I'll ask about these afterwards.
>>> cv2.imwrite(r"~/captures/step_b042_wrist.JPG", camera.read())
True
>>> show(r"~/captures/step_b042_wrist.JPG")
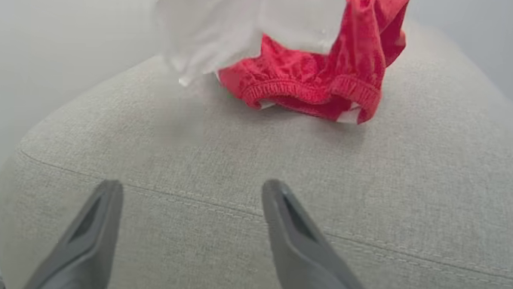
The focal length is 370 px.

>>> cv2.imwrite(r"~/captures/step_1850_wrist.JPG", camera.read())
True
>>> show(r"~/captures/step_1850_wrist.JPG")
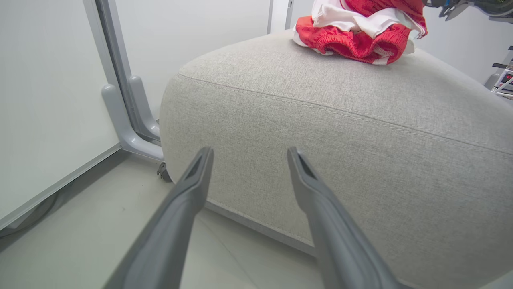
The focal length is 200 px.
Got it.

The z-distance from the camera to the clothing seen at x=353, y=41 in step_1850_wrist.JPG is 29 cm.
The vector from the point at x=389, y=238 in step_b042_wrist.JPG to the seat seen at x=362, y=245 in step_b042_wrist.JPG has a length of 2 cm.
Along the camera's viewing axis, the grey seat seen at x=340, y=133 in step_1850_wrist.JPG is 22 cm out.
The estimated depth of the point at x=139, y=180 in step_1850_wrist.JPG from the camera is 54 cm.
